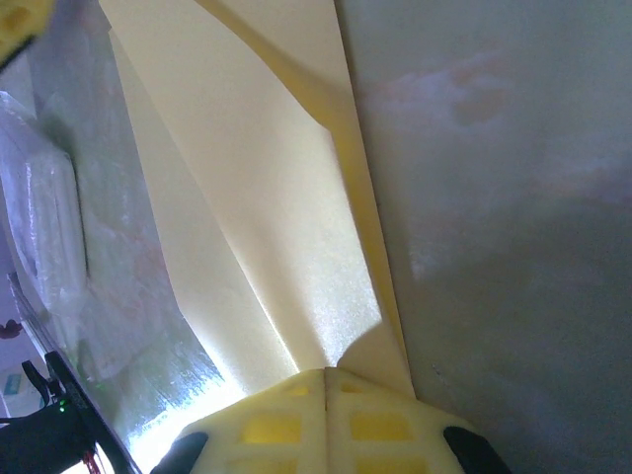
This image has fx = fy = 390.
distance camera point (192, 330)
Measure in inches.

approximately 5.8 inches

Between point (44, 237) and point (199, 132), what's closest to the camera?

point (199, 132)

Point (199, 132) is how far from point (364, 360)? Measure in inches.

approximately 2.9 inches

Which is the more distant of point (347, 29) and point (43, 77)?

point (43, 77)

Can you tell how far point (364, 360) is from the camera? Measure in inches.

approximately 3.3 inches

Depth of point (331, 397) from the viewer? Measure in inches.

approximately 2.9 inches

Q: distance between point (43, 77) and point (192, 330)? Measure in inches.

approximately 6.2 inches

